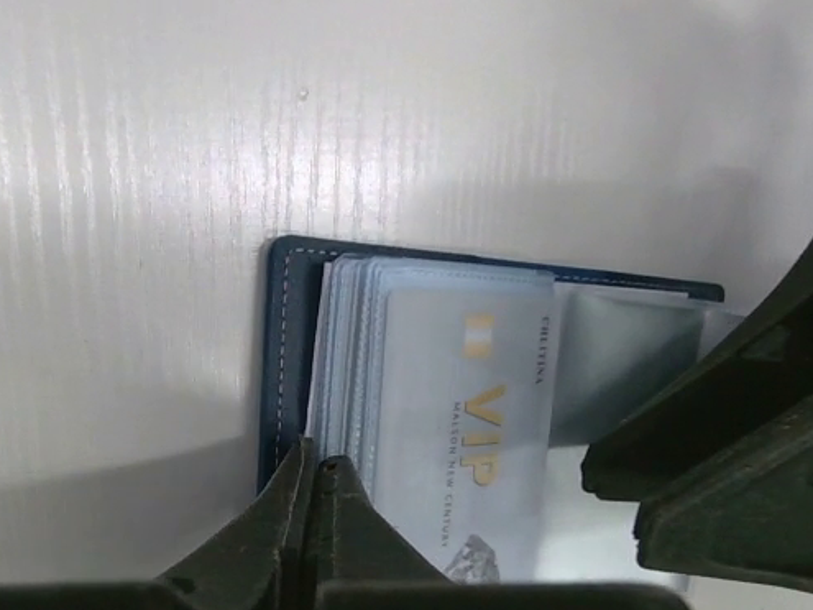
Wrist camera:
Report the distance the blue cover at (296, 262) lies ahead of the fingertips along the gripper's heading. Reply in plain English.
Roughly 36 mm ahead of the tips.
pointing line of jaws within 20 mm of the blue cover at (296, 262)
No
